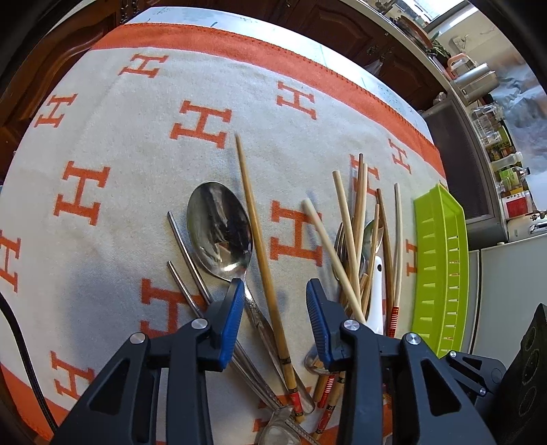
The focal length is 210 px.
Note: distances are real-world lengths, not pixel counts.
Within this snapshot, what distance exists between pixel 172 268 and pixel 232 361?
76 millimetres

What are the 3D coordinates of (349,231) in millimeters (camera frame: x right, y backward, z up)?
(64, -167, 0)

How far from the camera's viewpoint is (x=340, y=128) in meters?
0.211

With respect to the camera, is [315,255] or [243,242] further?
[315,255]

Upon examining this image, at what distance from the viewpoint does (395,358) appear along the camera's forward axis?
6.2 centimetres

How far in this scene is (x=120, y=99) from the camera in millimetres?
124

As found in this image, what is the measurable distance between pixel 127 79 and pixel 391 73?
3.132ft

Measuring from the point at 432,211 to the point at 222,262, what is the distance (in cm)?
25.5

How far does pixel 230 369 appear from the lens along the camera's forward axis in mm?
125

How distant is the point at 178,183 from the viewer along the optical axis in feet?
0.446

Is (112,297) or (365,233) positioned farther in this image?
(365,233)

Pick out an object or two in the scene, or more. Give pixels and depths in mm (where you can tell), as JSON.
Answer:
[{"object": "large steel spoon", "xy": [218, 233], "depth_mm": 120}, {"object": "metal pot", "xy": [475, 81]}, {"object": "white cloth", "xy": [130, 147], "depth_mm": 125}, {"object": "lime green slotted tray", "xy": [441, 274], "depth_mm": 183}, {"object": "black cable", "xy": [21, 345]}, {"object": "bamboo chopstick", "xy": [259, 246], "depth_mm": 145}]

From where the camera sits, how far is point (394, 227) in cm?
21.5

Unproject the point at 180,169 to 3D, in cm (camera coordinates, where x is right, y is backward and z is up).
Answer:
(-6.7, -13.8, 4.6)

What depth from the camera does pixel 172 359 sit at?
0.179 ft

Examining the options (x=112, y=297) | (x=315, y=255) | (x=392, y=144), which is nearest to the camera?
(x=112, y=297)

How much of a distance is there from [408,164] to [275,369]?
318 millimetres

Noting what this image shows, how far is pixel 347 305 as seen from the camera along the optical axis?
15.6 cm
